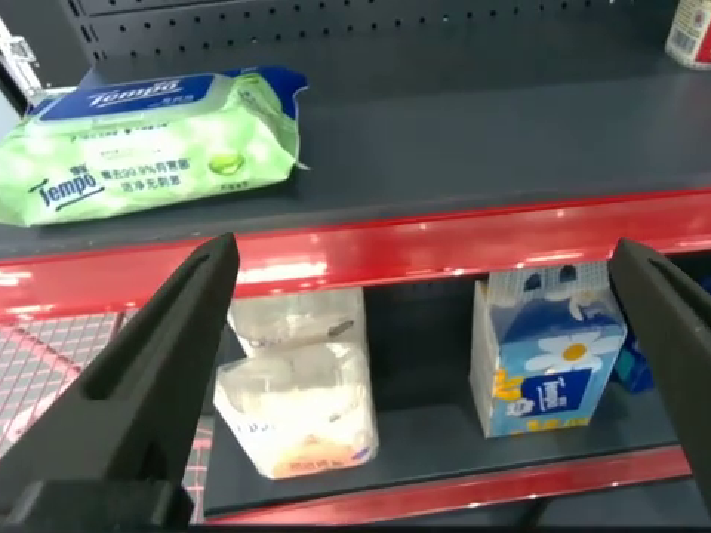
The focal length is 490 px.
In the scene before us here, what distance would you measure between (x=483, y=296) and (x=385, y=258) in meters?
0.27

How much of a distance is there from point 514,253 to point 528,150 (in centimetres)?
8.4

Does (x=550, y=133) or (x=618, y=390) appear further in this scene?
(x=618, y=390)

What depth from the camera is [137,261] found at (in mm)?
313

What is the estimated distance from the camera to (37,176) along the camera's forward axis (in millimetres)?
306

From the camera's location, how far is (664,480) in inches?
24.35

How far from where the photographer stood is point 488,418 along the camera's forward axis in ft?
1.94

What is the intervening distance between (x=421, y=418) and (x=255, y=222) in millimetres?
450

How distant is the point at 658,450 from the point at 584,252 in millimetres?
451

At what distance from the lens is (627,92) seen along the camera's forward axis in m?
0.37

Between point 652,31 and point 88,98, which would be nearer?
point 88,98

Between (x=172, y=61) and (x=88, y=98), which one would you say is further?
(x=172, y=61)

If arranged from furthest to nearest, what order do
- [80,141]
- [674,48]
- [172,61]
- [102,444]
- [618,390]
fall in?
[618,390] → [172,61] → [674,48] → [80,141] → [102,444]

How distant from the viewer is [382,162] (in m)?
0.34

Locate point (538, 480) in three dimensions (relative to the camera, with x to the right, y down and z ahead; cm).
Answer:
(23.6, 27.7, 60.1)

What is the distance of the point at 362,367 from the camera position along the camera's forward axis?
55.3 cm

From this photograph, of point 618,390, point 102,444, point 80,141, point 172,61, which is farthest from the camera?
point 618,390

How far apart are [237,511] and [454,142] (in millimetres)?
540

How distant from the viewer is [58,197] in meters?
0.32

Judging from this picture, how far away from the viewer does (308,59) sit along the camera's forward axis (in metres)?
0.48

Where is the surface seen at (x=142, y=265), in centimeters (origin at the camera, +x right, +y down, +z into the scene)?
(-13.4, 0.0, 31.4)

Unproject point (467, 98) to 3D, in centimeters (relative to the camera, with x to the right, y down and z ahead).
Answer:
(9.2, -13.8, 39.2)

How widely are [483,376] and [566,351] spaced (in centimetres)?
11.9
